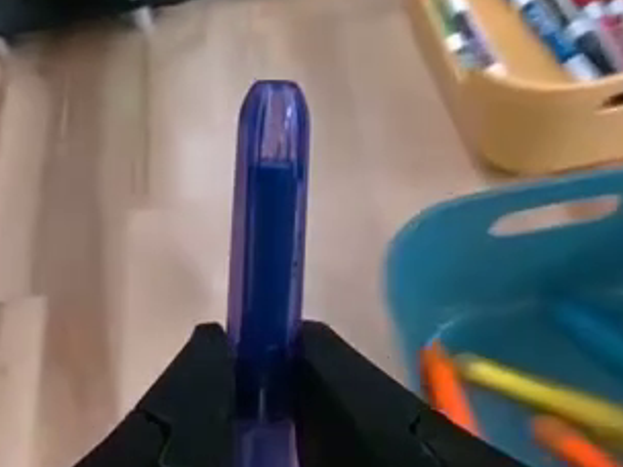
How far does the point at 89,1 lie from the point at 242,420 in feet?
1.374

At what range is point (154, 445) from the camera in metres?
0.064

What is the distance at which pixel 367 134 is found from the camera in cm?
38.8

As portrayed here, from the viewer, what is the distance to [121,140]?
15.68 inches

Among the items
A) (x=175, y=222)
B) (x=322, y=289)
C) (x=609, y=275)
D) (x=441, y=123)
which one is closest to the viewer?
(x=609, y=275)

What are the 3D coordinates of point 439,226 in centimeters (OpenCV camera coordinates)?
(4.7, -0.3, 26.4)

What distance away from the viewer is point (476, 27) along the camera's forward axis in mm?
419

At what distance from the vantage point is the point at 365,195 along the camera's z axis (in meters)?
0.365

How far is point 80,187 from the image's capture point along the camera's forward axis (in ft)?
1.248

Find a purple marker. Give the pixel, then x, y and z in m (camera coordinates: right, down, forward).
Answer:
(267, 302), at (-0.007, 0.010, 0.096)

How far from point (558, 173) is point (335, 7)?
0.600 feet

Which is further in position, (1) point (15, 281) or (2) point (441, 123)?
(2) point (441, 123)

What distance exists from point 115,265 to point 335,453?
294 mm

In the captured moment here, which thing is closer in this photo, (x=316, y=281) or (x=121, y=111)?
(x=316, y=281)

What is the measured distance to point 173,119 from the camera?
404mm

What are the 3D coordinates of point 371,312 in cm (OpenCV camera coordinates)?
(2.7, 3.8, 32.8)

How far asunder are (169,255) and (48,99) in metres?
0.158

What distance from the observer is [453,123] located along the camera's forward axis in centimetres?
38.8
